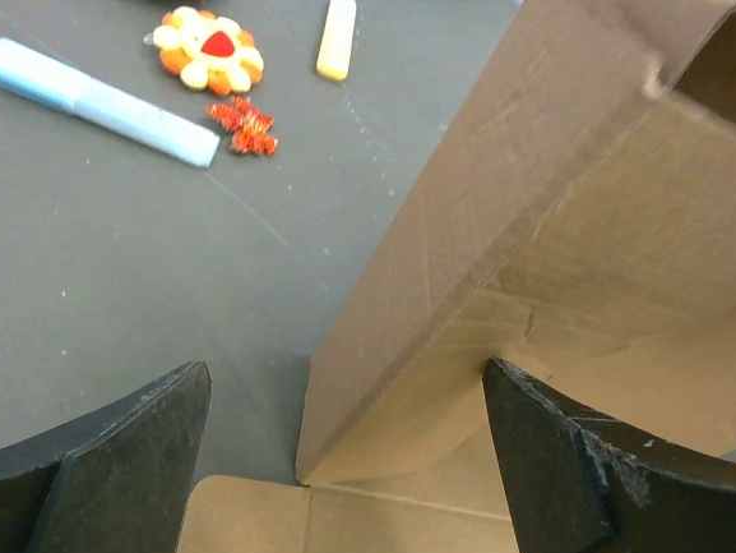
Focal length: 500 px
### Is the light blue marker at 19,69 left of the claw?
yes

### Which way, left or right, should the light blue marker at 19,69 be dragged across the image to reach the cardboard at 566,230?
right

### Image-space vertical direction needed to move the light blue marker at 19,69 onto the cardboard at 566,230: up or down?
down

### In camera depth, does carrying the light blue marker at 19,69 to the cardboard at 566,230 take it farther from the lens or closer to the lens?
closer

